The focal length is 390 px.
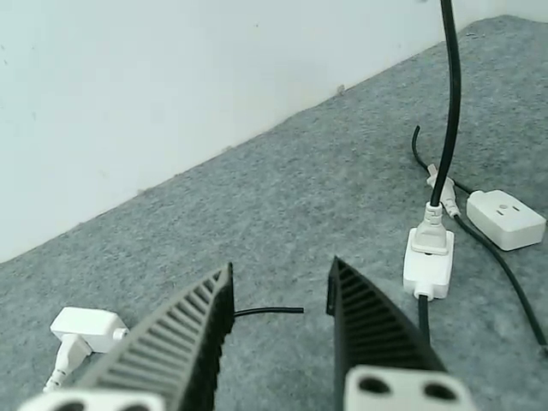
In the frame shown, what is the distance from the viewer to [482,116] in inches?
16.64

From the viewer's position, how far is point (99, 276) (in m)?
0.361

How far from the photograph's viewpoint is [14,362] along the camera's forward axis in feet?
0.993

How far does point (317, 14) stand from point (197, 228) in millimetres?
320

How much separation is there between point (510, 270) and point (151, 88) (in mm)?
380

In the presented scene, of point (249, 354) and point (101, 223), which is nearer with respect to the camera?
point (249, 354)

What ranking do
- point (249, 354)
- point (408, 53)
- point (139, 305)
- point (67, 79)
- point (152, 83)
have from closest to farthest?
point (249, 354) → point (139, 305) → point (67, 79) → point (152, 83) → point (408, 53)

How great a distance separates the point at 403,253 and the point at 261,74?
305 millimetres

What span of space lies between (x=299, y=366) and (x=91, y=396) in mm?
189

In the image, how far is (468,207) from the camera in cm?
30.3

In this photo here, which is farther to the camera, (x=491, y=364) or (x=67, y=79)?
(x=67, y=79)

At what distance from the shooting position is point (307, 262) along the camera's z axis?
0.312 meters

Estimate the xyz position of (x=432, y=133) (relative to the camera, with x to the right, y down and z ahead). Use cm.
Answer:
(17.4, -8.0, 42.0)

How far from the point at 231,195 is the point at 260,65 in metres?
0.181

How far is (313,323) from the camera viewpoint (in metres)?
0.265

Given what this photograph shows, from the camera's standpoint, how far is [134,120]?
0.433 meters

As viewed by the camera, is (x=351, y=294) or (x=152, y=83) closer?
(x=351, y=294)

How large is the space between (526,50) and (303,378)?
537 millimetres

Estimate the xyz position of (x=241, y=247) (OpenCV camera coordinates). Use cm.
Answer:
(-2.7, 3.7, 34.6)

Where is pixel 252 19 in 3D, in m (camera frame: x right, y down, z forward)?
(-0.024, -0.221, 0.457)

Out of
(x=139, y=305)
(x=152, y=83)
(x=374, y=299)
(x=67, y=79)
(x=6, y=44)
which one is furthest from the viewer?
(x=152, y=83)

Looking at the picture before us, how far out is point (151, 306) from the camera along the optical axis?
31.5 centimetres

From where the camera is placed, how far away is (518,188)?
0.321 metres
